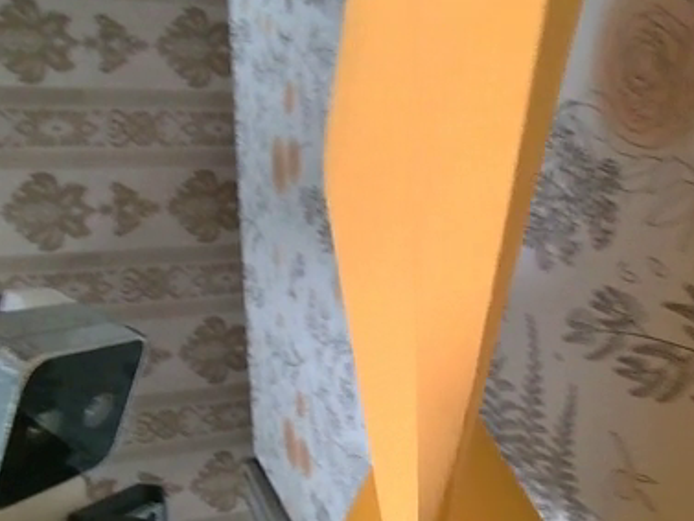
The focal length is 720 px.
Prompt: depth from camera for pixel (328,21)
A: 106 millimetres
B: 710 millimetres
C: 377 millimetres
D: 200 millimetres
Response: C

Prompt: Checking: how far is pixel (648,247) from my camera right now?
A: 81 millimetres
B: 671 millimetres
C: 164 millimetres
D: 332 millimetres
Response: C

Prompt: Depth to pixel (223,439), please.
A: 1948 millimetres
B: 1200 millimetres
C: 740 millimetres
Response: C

Prompt: What is the depth value of pixel (37,490)?
A: 100 millimetres
B: 187 millimetres
Response: B

Prompt: What's the depth of pixel (433,319) in this frame?
A: 67 millimetres
B: 47 millimetres
C: 95 millimetres
Response: A

Prompt: Checking: how far is pixel (205,186) from my camera right now?
A: 2289 millimetres
B: 1264 millimetres
C: 698 millimetres
Response: C

